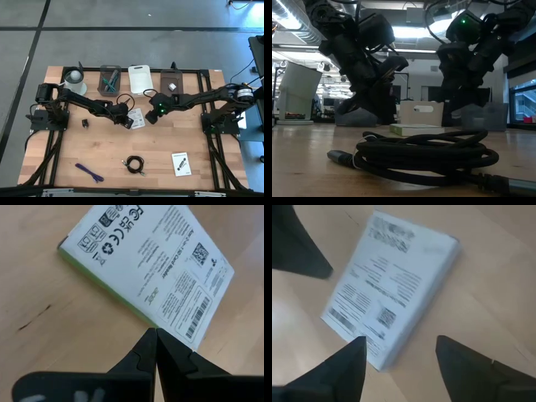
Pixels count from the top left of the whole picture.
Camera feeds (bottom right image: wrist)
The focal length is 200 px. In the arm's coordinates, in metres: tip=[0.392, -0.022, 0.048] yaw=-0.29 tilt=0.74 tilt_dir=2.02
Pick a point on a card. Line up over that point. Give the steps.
Card: at (389, 290)
Spot straight below the gripper: (432, 346)
Offset right in the picture ≈ -0.028 m
Offset up in the picture ≈ 0.045 m
Picture right, in the arm's axes = (cos(yaw), sin(yaw)) = (cos(-0.29), sin(-0.29)) = (0.958, -0.286)
Picture up, in the arm's axes = (-sin(yaw), cos(yaw)) = (0.286, 0.958)
Move = offset right × picture right + offset up × picture up = -0.028 × (0.958, -0.286) + 0.045 × (0.286, 0.958) = (-0.014, 0.051) m
Goal = tip + move = (0.392, -0.022) + (-0.014, 0.051) = (0.378, 0.029) m
Length of the move = √((-0.014)² + 0.051²) = 0.053 m
Already lined up (within 0.02 m)? 0.053 ≥ 0.02, so no
